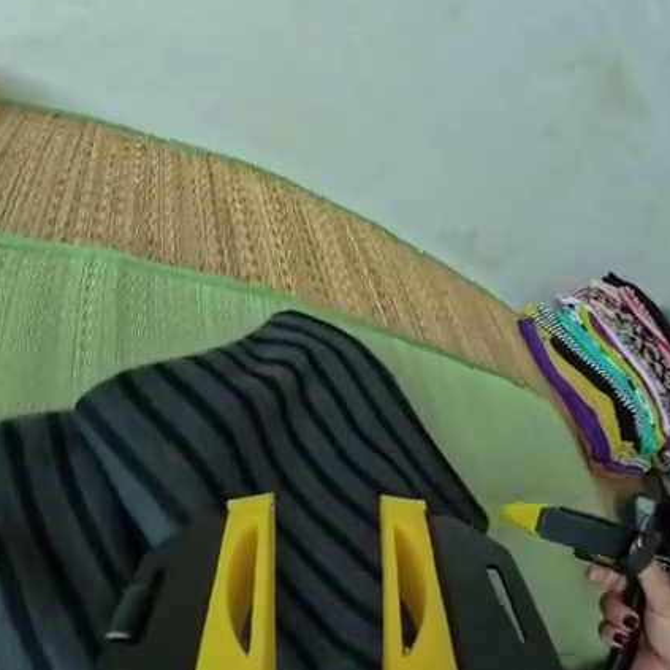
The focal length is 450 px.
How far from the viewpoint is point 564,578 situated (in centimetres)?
47.0

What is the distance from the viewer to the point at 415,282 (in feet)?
2.42

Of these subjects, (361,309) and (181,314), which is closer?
(181,314)

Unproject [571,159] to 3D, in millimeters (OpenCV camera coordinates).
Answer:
(418, -359, 773)

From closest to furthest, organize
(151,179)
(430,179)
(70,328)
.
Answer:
(70,328), (151,179), (430,179)

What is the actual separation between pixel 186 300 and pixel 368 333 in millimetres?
224

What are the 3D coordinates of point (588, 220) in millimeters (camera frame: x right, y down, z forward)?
(531, -287, 909)

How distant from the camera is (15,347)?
0.27 meters

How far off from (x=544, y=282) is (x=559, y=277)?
46 millimetres

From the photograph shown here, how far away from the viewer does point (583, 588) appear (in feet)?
1.61

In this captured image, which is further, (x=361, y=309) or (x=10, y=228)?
(x=361, y=309)

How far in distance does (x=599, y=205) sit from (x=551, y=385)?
0.41m

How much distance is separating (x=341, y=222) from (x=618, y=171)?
23.00 inches

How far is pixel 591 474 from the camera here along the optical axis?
0.79 m

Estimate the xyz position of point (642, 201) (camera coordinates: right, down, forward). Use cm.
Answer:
(66.2, -35.9, 88.9)

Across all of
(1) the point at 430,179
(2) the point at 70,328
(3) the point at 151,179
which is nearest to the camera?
(2) the point at 70,328

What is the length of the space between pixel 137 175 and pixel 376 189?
386mm

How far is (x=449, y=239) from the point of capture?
2.867ft

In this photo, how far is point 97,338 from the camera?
31.0 centimetres

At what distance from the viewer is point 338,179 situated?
71.6 centimetres

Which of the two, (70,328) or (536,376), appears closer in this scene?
(70,328)

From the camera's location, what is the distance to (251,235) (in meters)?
0.53

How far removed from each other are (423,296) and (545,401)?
33.6 centimetres
